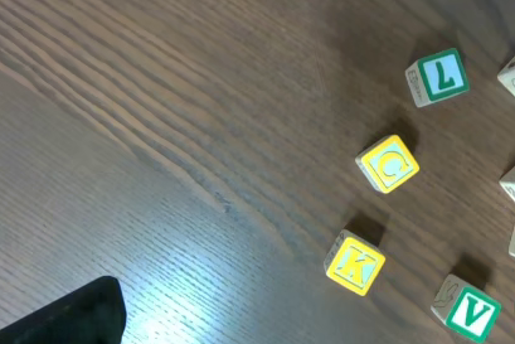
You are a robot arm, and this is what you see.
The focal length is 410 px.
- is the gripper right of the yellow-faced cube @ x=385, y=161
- no
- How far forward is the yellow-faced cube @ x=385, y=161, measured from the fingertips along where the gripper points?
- 7 inches
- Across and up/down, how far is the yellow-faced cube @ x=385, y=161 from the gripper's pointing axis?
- right: 2 inches; down: 2 inches
